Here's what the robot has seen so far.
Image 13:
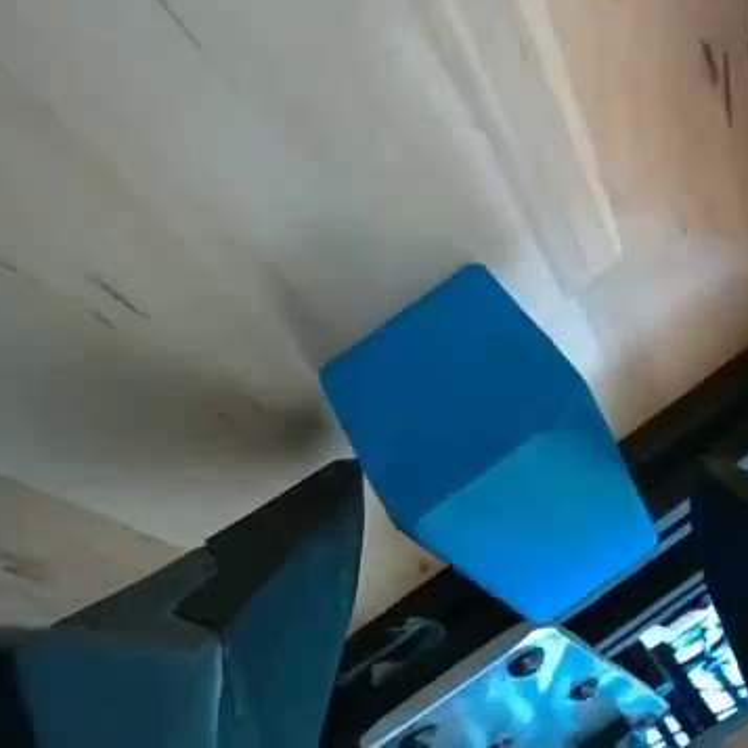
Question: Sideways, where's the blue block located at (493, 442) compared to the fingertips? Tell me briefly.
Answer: 0.6 cm left to line up with the blue block located at (493, 442).

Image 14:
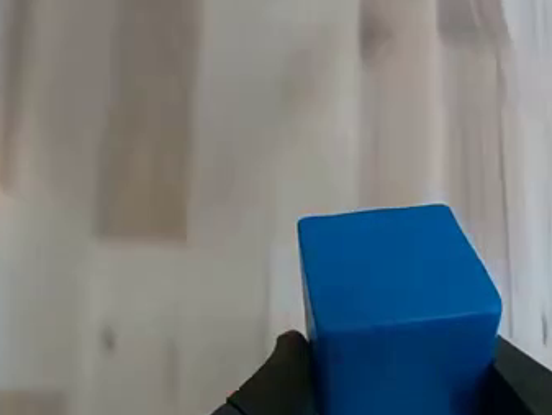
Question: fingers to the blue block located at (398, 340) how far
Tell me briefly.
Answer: roughly 2.8 cm

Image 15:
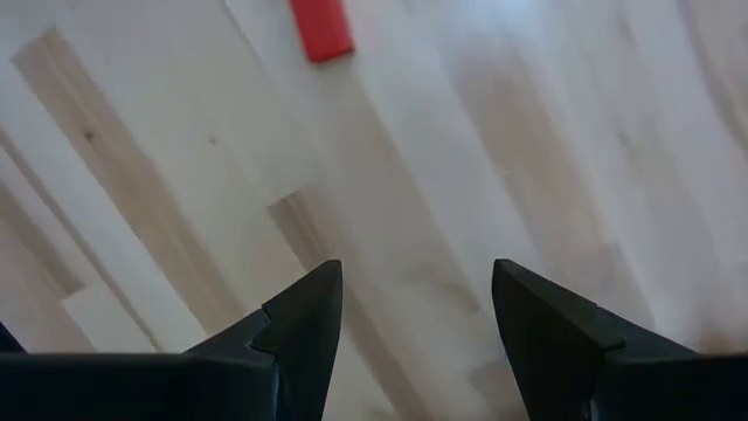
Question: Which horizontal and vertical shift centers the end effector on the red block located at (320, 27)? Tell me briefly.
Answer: Move 3.9 cm left and 7.5 cm up.

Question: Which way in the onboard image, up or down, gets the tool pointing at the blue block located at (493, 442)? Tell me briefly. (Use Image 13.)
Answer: I'd say up.

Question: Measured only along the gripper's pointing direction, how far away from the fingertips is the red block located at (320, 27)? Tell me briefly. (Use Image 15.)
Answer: The red block located at (320, 27): 11.0 cm.

